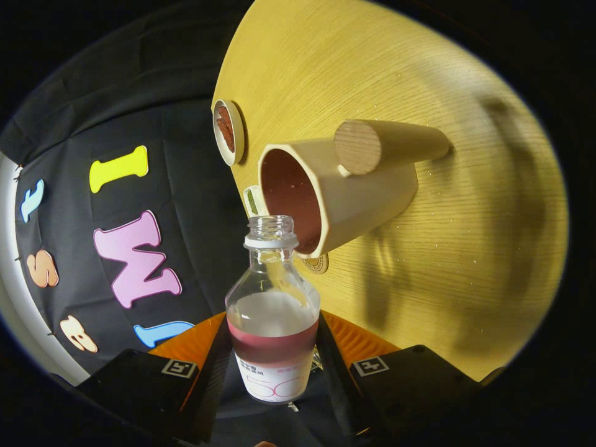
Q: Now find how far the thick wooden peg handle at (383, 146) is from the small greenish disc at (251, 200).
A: 467 millimetres
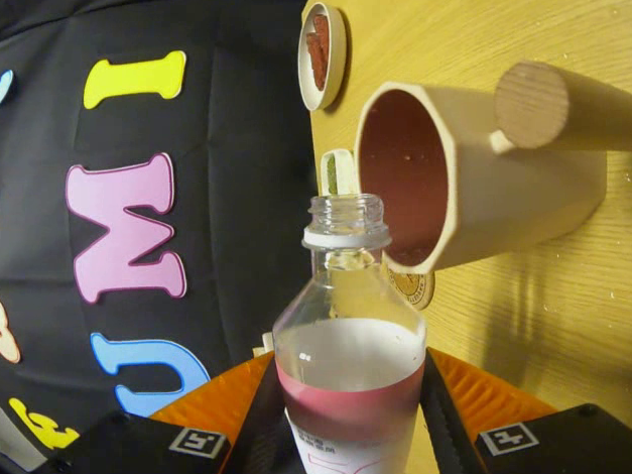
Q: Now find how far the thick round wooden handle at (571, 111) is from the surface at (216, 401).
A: 143 millimetres
